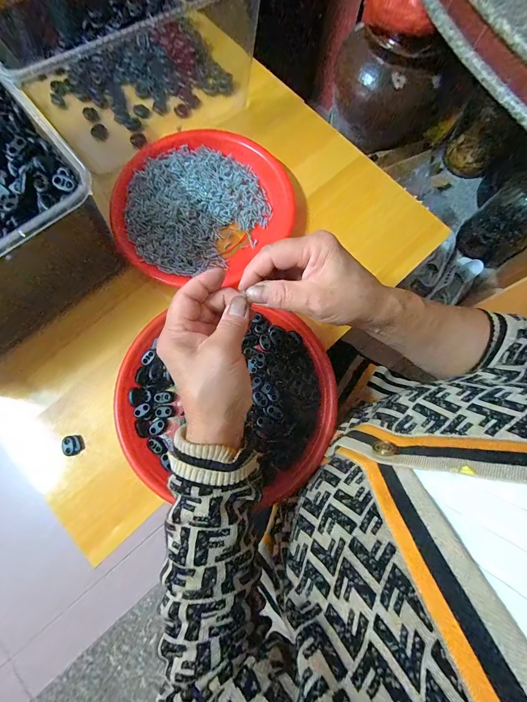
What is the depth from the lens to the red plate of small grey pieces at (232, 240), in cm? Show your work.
Opposite edges: (110, 207), (297, 207)
Actual size across the line of sight ~ 24.2 cm
Size in pixels = 297 - 110 = 187 px
Focal length ~ 300 px
Distance from the camera = focal length * actual size / size in pixels = 300 * 24.2 / 187 = 38.8 cm
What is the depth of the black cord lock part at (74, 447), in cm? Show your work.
Opposite edges: (61, 445), (85, 445)
Actual size across the line of sight ~ 2.7 cm
Size in pixels = 85 - 61 = 24 px
Distance from the camera = focal length * actual size / size in pixels = 300 * 2.7 / 24 = 33.8 cm
